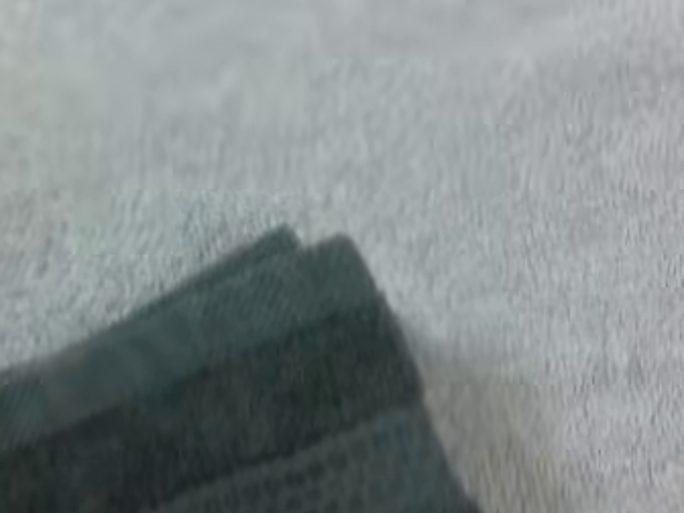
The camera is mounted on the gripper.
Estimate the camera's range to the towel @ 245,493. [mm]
Approx. 298 millimetres.
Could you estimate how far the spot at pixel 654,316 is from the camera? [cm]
Approx. 34.5 centimetres.
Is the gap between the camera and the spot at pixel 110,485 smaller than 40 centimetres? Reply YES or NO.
YES.
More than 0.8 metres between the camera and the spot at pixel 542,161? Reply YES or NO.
NO.
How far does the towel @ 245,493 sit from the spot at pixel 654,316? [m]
Approx. 0.126 metres.
